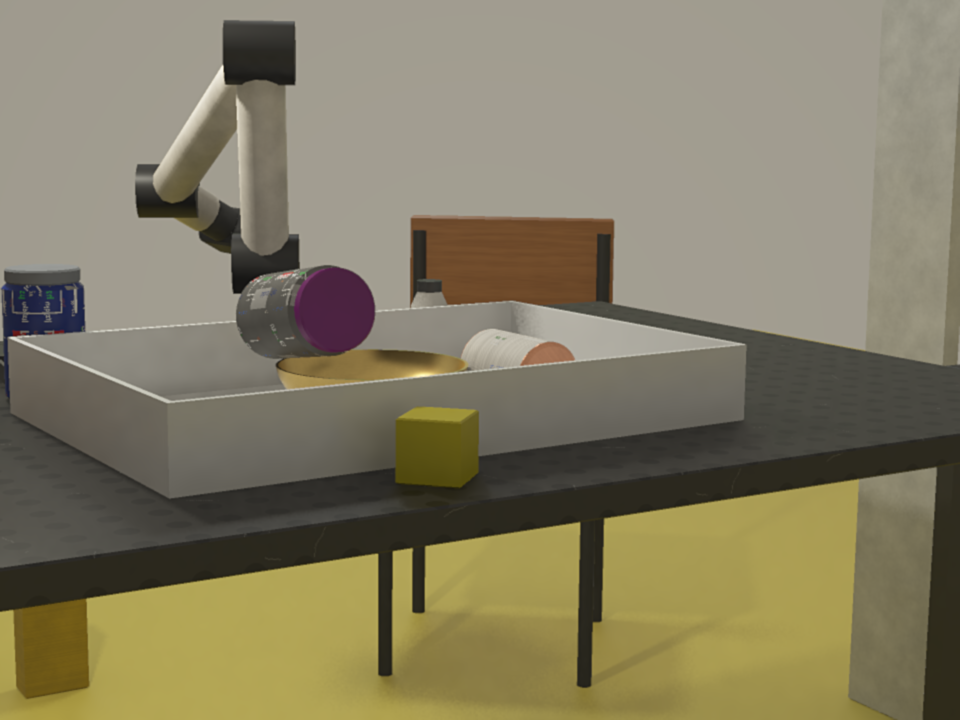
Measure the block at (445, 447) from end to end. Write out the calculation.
Physical span ≈ 6.9 cm
Edges: (396, 447), (478, 447)
Span in the image = 478 - 396 = 82 px
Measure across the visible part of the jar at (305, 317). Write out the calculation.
Physical span ≈ 8.1 cm
Edges: (301, 269), (309, 356)
Span in the image = √((309 - 301)² + (356 - 269)²) = 87 px
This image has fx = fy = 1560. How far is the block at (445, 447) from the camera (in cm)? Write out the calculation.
Depth = focal length · physical span / span in the image = 1560 · 6.9 / 82 = 131.3 cm
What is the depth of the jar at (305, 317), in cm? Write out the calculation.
Depth = focal length · physical span / span in the image = 1560 · 8.1 / 87 = 145.2 cm
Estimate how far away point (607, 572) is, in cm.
364.5
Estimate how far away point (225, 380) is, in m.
1.649
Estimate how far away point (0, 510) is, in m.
1.162
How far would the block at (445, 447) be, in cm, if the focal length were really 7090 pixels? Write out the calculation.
Depth = focal length · physical span / span in the image = 7090 · 6.9 / 82 = 596.6 cm
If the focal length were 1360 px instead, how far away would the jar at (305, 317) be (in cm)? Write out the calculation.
Depth = focal length · physical span / span in the image = 1360 · 8.1 / 87 = 126.6 cm
